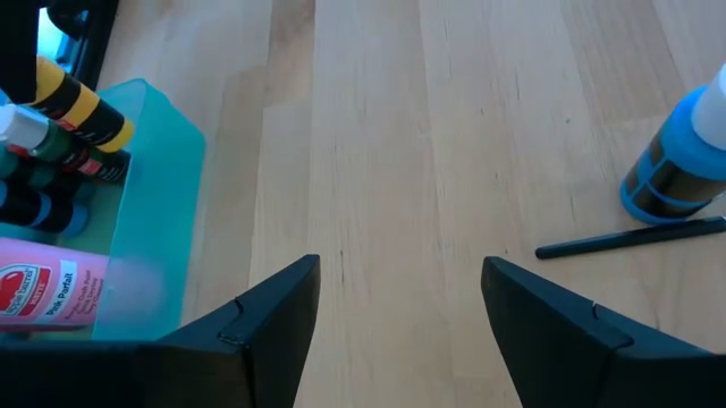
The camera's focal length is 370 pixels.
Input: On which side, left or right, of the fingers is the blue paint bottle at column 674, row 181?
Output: right
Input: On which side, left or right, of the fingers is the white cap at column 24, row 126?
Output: left
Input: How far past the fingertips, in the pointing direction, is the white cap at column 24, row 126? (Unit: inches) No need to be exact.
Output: roughly 7 inches
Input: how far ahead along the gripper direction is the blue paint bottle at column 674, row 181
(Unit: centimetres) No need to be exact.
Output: roughly 4 centimetres
